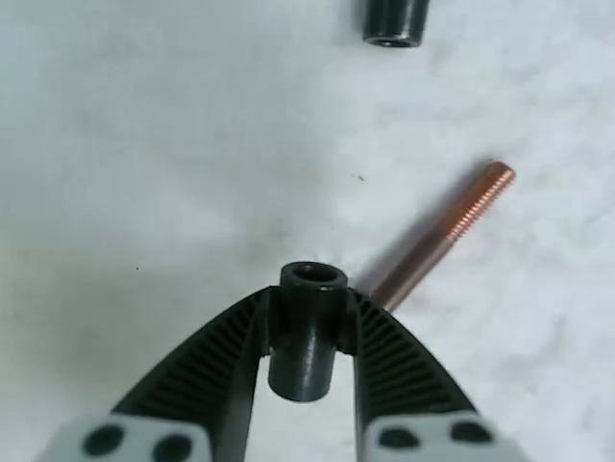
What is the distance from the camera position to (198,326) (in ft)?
0.533

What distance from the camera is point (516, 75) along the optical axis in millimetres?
132

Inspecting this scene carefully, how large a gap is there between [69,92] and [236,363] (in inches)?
4.23

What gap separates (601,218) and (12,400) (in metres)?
0.231

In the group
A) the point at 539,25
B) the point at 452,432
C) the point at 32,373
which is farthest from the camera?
the point at 32,373

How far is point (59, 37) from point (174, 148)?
0.160 feet

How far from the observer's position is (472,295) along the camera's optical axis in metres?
0.153

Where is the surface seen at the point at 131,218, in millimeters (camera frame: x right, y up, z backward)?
(-65, 5, -153)

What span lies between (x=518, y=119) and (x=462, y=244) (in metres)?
0.043

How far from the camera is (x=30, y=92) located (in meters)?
0.143

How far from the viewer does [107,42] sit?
0.137m

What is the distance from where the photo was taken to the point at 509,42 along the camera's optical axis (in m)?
0.130

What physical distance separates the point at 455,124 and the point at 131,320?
5.29 inches

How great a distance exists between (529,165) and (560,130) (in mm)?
13

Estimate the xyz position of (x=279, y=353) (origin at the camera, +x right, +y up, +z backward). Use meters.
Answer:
(-0.011, -0.035, -0.124)

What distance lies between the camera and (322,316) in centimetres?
11.9

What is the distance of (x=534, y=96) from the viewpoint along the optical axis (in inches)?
5.26

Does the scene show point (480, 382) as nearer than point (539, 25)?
No

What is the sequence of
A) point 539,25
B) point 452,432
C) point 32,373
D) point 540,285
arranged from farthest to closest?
point 32,373 > point 540,285 > point 539,25 > point 452,432

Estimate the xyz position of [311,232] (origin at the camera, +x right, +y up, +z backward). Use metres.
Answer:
(-0.002, 0.000, -0.150)

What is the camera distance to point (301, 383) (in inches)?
4.89

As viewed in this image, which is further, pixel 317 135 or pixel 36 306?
pixel 36 306

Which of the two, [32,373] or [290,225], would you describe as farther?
[32,373]
